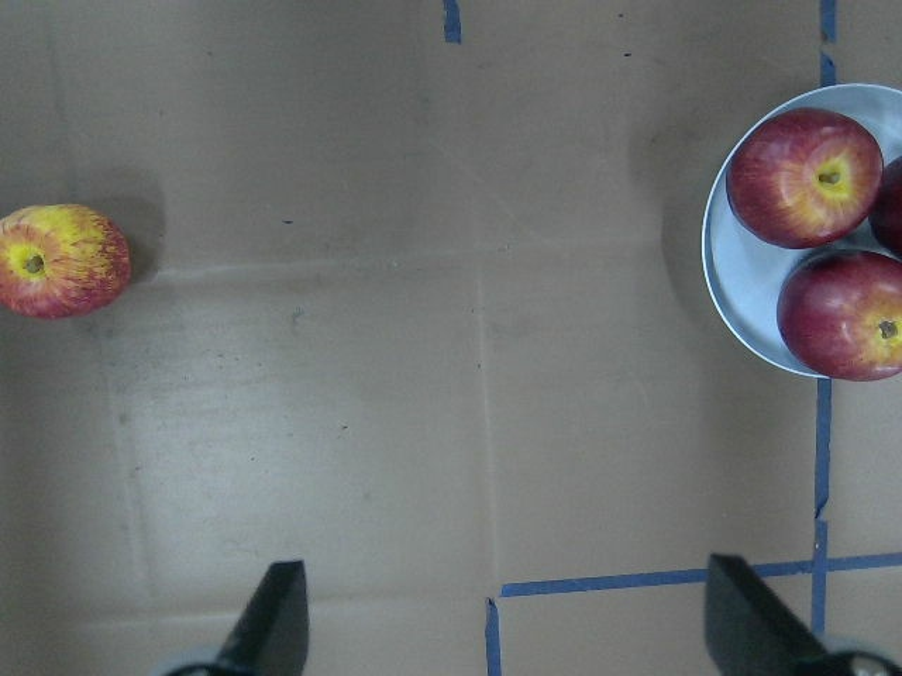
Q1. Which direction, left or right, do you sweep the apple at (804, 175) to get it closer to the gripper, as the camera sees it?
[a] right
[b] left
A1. b

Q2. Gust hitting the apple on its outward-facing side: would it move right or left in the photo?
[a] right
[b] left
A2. b

